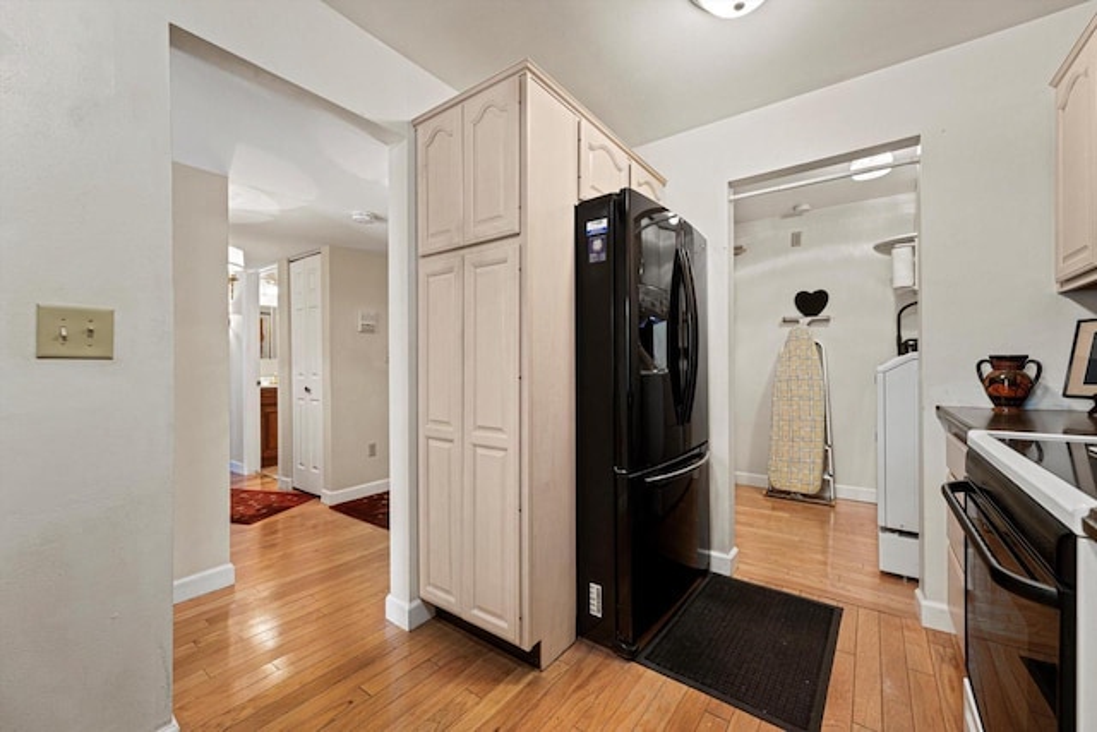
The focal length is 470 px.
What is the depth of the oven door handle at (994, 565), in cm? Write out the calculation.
Opposite edges: (949, 481), (1053, 608)
Real span ≈ 28.5 cm
Span in the image = √((1053 - 949)² + (608 - 481)²) = 164 px
Distance from the camera = focal length × real span / span in the image = 470 × 28.5 / 164 = 81.7 cm
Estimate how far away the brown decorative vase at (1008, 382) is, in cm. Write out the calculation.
Opposite edges: (974, 369), (1042, 369)
Real span ≈ 26.6 cm
Span in the image = 1042 - 974 = 68 px
Distance from the camera = focal length × real span / span in the image = 470 × 26.6 / 68 = 183.9 cm
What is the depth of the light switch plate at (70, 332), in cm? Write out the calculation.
Opposite edges: (35, 332), (114, 332)
Real span ≈ 21.2 cm
Span in the image = 114 - 35 = 79 px
Distance from the camera = focal length × real span / span in the image = 470 × 21.2 / 79 = 126.1 cm
